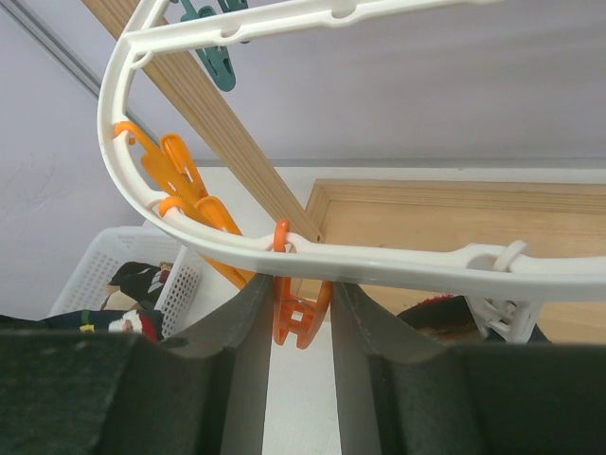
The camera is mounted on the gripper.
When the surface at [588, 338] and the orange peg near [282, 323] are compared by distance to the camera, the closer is the orange peg near [282, 323].
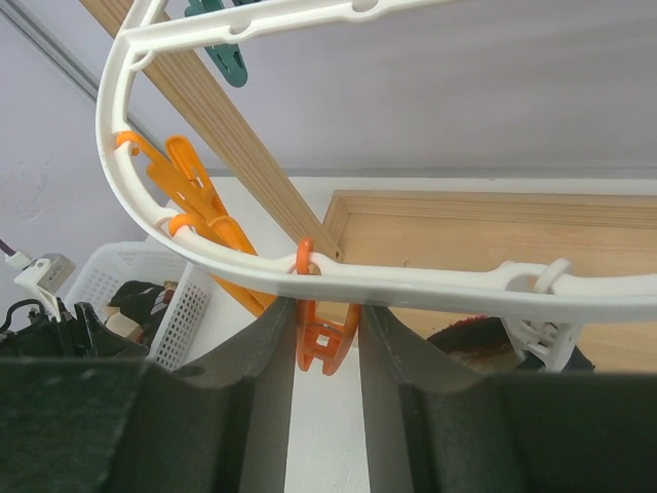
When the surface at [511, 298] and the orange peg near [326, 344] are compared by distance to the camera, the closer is the surface at [511, 298].
